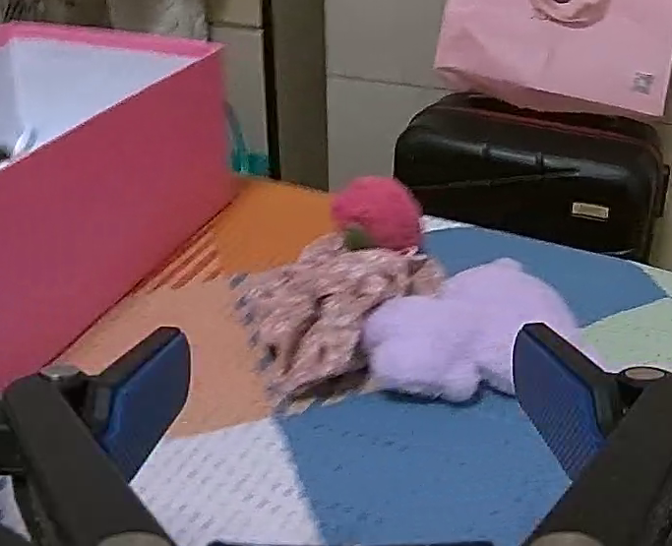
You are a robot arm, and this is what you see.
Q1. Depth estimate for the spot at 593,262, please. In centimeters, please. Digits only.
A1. 43.6

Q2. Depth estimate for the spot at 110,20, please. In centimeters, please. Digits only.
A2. 142.3

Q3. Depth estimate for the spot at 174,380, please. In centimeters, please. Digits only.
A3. 13.4

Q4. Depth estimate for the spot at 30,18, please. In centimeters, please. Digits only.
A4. 150.9

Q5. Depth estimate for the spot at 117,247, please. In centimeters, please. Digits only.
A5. 39.0

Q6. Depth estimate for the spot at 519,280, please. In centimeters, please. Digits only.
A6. 35.1

